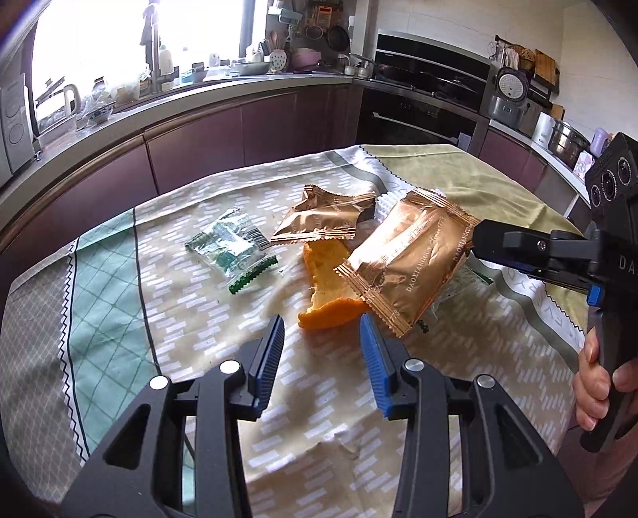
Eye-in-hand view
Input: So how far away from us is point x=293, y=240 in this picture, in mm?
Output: 185 millimeters
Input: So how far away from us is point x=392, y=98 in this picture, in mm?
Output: 1296 millimeters
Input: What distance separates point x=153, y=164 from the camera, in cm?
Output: 45.0 centimeters
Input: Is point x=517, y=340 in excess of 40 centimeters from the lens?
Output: no
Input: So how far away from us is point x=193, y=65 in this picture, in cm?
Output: 78.9 centimeters
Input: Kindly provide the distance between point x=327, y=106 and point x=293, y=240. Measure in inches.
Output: 51.4 inches
